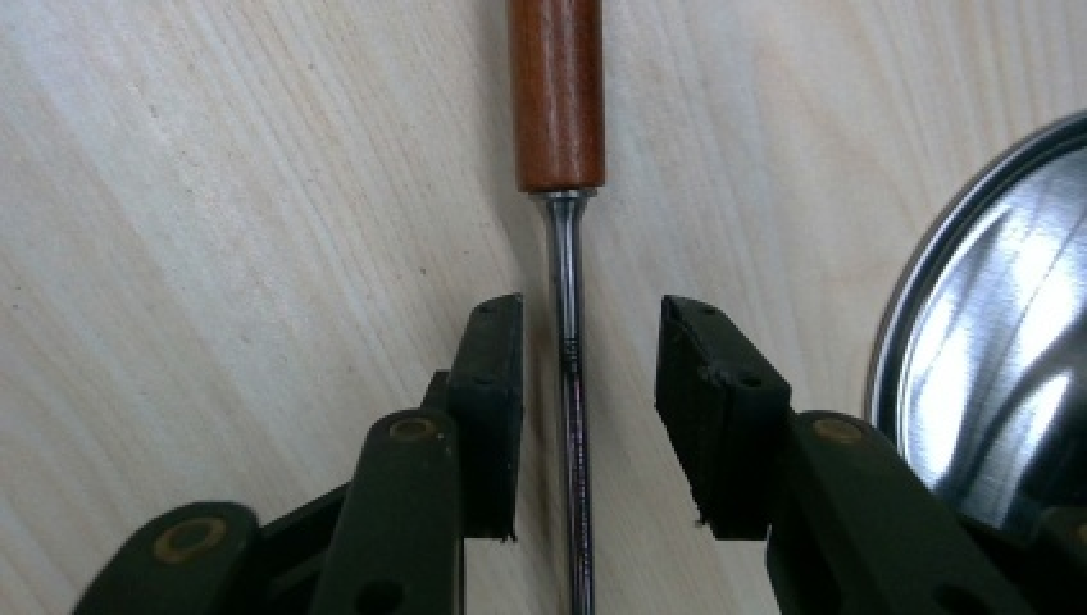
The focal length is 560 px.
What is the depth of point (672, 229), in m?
0.129
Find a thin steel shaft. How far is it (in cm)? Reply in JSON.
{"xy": [565, 203], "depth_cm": 10.4}
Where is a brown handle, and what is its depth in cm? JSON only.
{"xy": [557, 47], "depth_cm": 9.6}
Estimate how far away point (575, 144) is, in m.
0.099
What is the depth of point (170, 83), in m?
0.105
